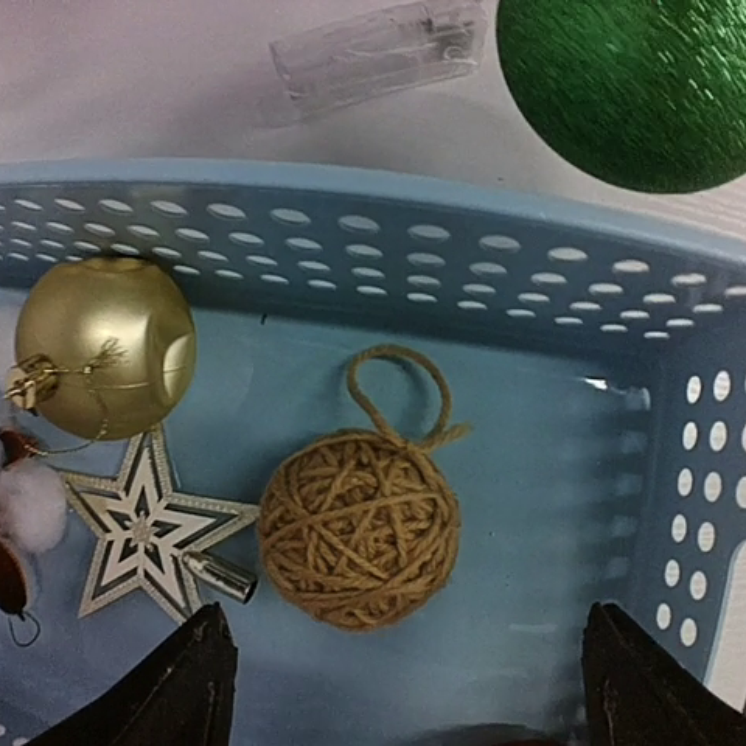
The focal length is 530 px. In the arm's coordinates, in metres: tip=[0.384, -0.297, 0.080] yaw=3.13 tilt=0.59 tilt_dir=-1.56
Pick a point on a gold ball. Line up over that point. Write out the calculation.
Gold ball: at (87, 303)
Spot straight below the gripper: (413, 594)
Gap right in the picture ≈ -0.087 m
Gap up in the picture ≈ 0.072 m
Picture right, in the arm's axes = (cos(yaw), sin(yaw)) = (cos(3.13), sin(3.13)) = (-1.000, 0.012)
Picture up, in the arm's axes = (-sin(yaw), cos(yaw)) = (-0.012, -1.000)
Move = gap right * picture right + gap up * picture up = -0.087 * (-1.000, 0.012) + 0.072 * (-0.012, -1.000) = (0.086, -0.073) m
Goal = tip + move = (0.384, -0.297) + (0.086, -0.073) = (0.470, -0.370) m
Length of the move = sqrt(0.086^2 + (-0.073)^2) = 0.113 m
Lined up before moving (within 0.02 m)? 0.113 >= 0.02, so no
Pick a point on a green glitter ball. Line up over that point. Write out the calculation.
Green glitter ball: at (667, 97)
Spot straight below the gripper: (413, 594)
Gap right in the picture ≈ 0.047 m
Gap up in the picture ≈ 0.098 m
Picture right, in the arm's axes = (cos(yaw), sin(yaw)) = (cos(3.13), sin(3.13)) = (-1.000, 0.012)
Picture up, in the arm's axes = (-sin(yaw), cos(yaw)) = (-0.012, -1.000)
Move = gap right * picture right + gap up * picture up = 0.047 * (-1.000, 0.012) + 0.098 * (-0.012, -1.000) = (-0.048, -0.097) m
Goal = tip + move = (0.384, -0.297) + (-0.048, -0.097) = (0.336, -0.394) m
Length of the move = sqrt((-0.048)^2 + (-0.097)^2) = 0.108 m
Lined up before moving (within 0.02 m)? 0.108 >= 0.02, so no
